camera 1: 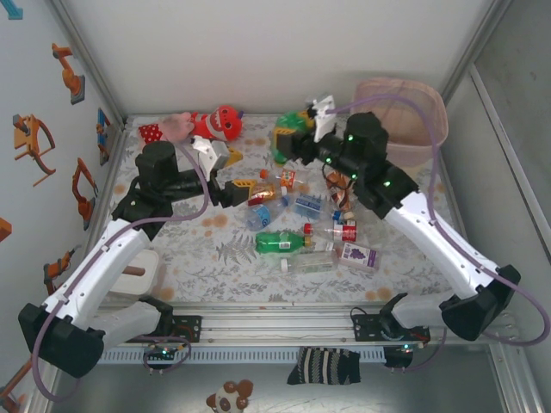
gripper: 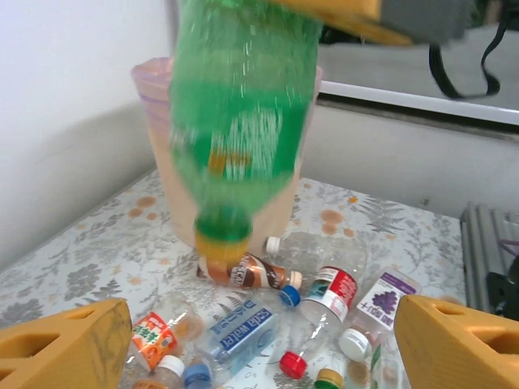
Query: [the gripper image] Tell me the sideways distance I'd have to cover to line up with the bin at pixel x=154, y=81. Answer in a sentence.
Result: I need to move sideways to line up with the bin at pixel x=154, y=81, and the move is 0.137 metres to the left.
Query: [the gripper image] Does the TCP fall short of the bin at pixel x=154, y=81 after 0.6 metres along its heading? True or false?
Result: False
